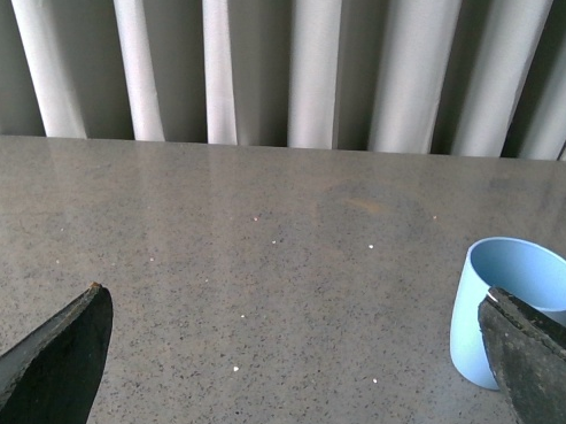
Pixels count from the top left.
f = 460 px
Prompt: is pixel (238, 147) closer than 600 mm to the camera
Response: no

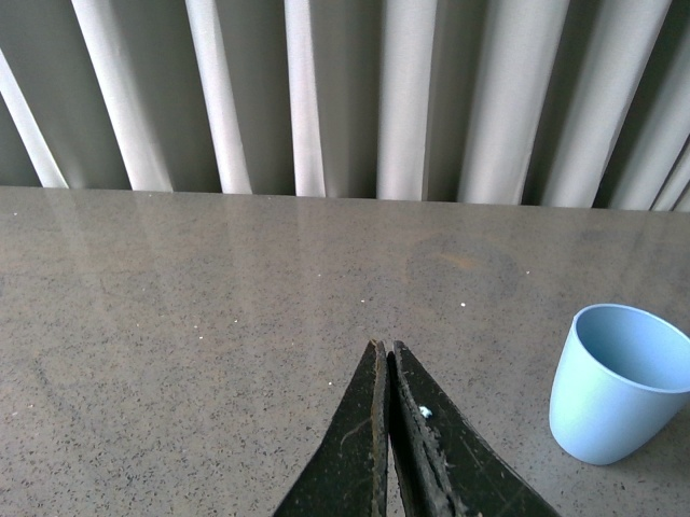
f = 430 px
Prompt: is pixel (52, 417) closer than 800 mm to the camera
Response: yes

